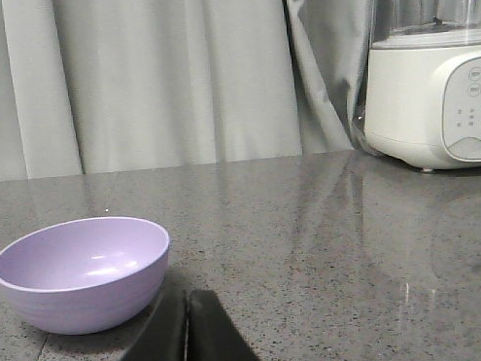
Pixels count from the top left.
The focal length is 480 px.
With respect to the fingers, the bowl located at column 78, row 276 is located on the left.
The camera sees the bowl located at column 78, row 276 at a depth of 16.5 inches.
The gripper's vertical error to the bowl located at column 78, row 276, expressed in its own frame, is 5.3 inches down.
